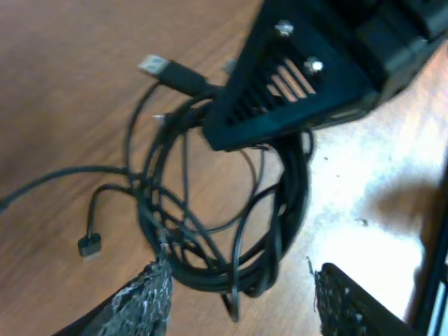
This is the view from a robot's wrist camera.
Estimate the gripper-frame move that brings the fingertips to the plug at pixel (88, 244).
12.5 centimeters to the left, 8.2 centimeters down, 11.3 centimeters forward
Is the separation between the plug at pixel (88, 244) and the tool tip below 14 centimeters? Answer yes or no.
no
